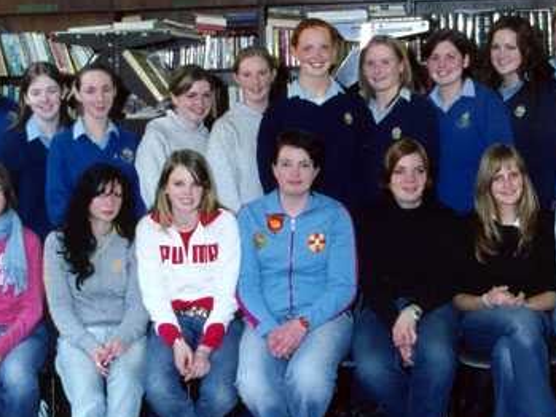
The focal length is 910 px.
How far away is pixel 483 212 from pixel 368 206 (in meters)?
0.40

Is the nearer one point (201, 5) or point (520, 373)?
point (520, 373)

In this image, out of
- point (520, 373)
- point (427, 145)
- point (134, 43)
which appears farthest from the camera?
point (134, 43)

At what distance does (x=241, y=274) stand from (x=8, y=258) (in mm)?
777

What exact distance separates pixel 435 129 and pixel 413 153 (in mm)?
322

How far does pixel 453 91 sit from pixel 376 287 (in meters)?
0.89

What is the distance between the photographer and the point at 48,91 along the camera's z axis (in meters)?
3.54

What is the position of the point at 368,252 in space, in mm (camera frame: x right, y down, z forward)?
(311, 149, 3090)

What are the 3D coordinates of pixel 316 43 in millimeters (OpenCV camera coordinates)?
(144, -616, 3378)

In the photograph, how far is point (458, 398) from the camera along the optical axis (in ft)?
9.66

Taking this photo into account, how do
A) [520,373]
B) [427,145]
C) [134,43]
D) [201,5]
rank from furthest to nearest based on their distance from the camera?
[201,5] → [134,43] → [427,145] → [520,373]

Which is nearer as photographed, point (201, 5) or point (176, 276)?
point (176, 276)

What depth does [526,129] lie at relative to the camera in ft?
11.1

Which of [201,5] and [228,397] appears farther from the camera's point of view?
[201,5]

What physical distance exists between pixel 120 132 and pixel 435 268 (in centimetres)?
137

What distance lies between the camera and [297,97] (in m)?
3.41

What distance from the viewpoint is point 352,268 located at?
9.91 ft

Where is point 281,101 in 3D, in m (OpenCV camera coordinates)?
(0.01, -0.40, 3.41)

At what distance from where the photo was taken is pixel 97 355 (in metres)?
2.94

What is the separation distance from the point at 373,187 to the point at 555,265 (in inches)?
29.4

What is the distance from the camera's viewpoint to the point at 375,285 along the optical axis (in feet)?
10.0

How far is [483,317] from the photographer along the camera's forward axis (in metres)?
2.93

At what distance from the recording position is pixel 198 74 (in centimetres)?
361
